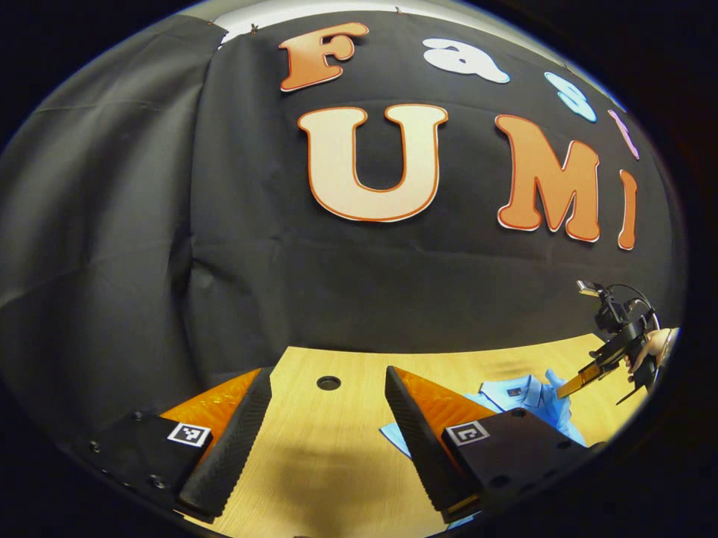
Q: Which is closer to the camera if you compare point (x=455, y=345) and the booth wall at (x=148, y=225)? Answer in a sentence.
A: Looking at point (x=455, y=345) and the booth wall at (x=148, y=225), what sits nearer the lens is the booth wall at (x=148, y=225).
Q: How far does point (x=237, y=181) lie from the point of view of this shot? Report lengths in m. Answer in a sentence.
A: From the viewpoint of this photo, point (x=237, y=181) is 0.489 m away.
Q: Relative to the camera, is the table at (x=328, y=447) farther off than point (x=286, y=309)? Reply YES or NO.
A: NO
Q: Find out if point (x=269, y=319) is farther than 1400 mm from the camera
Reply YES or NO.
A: NO
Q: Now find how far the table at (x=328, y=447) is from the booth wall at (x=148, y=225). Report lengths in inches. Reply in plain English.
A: Straight-line distance, the booth wall at (x=148, y=225) to the table at (x=328, y=447): 22.7 in.
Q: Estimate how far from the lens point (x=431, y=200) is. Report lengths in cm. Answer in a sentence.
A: Along the camera's viewing axis, point (x=431, y=200) is 48.3 cm out.
